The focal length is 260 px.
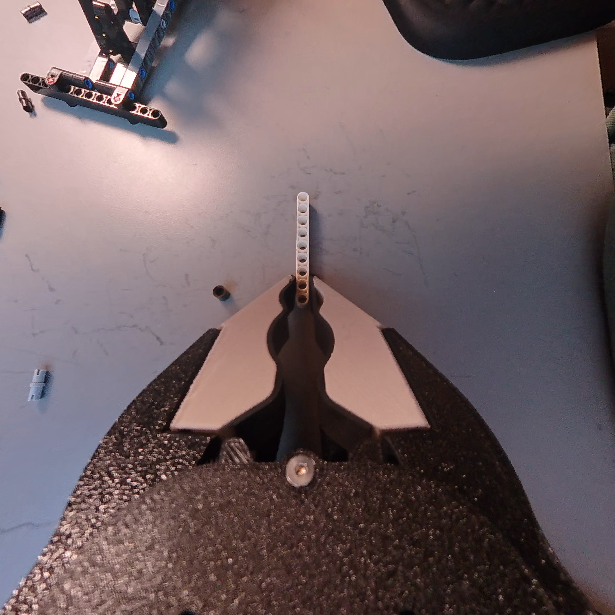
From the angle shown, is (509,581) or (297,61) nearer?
(509,581)

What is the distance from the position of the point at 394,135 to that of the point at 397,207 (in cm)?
5.5

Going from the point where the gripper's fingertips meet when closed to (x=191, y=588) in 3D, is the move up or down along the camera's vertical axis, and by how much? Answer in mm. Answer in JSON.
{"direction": "down", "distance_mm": 56}

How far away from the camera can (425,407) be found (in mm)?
69

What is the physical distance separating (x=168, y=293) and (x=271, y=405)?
117 mm

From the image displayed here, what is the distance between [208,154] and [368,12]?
0.174 meters

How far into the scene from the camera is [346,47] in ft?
0.639

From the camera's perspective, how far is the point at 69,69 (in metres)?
0.191

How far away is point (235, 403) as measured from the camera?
70 mm

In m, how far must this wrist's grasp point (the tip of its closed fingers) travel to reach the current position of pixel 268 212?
0.054

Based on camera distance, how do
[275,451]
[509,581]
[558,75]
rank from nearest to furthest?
1. [509,581]
2. [275,451]
3. [558,75]

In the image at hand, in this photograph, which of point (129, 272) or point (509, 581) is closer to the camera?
point (509, 581)

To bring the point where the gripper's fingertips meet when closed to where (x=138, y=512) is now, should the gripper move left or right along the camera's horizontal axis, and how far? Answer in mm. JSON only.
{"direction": "left", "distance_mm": 30}

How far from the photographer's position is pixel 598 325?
147mm

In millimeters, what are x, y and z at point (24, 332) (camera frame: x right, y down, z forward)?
(-163, 14, 148)

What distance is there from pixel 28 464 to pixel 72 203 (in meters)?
0.152

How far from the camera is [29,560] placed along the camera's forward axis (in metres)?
0.124

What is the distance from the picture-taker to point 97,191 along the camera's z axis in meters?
0.169

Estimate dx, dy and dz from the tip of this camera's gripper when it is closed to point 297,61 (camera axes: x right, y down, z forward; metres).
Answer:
(-0.008, -0.169, 0.040)

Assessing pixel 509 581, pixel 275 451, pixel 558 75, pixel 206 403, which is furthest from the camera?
pixel 558 75

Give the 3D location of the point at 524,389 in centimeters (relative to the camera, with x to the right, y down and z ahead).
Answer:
(11.8, 4.5, 14.0)

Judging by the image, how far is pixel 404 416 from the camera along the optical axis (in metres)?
0.067

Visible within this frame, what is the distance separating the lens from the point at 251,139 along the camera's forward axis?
0.177 metres

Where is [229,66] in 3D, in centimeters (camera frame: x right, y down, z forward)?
(-5.8, -17.9, 19.1)

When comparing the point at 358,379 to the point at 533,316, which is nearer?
the point at 358,379

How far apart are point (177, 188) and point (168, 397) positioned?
0.493ft

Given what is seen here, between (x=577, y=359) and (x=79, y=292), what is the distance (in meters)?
0.288
